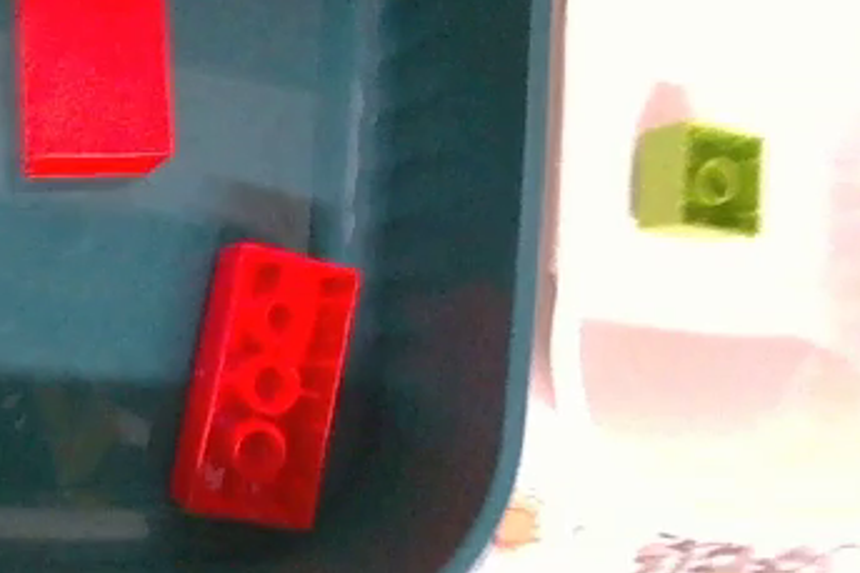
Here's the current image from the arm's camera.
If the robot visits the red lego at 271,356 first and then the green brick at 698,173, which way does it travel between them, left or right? right
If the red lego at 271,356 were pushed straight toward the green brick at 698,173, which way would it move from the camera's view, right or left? right
